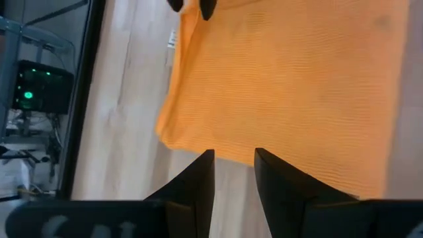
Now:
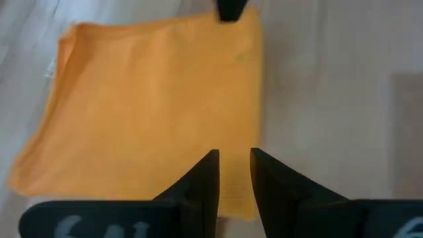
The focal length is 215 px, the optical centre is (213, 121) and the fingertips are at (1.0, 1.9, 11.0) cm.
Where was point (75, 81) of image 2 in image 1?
[195, 50]
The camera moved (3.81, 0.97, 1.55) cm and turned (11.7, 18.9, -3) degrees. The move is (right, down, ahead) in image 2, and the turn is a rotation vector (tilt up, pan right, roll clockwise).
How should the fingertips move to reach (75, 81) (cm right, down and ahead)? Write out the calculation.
In image 1: (195, 50)
Lens distortion: small
With the camera's turn undone = (195, 50) rotated by (-11.7, -18.9, 3) degrees = (124, 90)
Parallax in x = 124 - 75 = 49 px
Pixels from centre = 124 - 213 = -89 px
Depth = (focal length * move right - pixels from centre * move ahead) / parallax = (215 * 3.81 - (-89) * 1.55) / 49 = (819.15 - (-137.95)) / 49 = 957.1 / 49 = 19.5 cm
Right of the camera ≈ -12.7 cm
Down from the camera ≈ -3.6 cm
From the fingertips = (right, down, depth) - fingertips = (-12.7, -3.6, 19.5) - (1.0, 1.9, 11.0) = (-13.7, -5.5, 8.5) cm
Between the fingers? no
